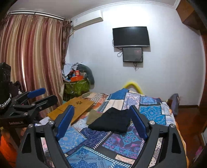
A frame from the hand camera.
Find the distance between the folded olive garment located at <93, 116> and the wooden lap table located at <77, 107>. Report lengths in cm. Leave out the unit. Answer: 31
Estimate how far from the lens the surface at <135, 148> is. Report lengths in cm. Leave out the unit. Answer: 26
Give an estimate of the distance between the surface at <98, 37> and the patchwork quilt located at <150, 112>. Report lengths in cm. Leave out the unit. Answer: 178
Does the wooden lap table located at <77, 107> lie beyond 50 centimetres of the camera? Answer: yes
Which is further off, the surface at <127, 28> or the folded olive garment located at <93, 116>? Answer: surface at <127, 28>
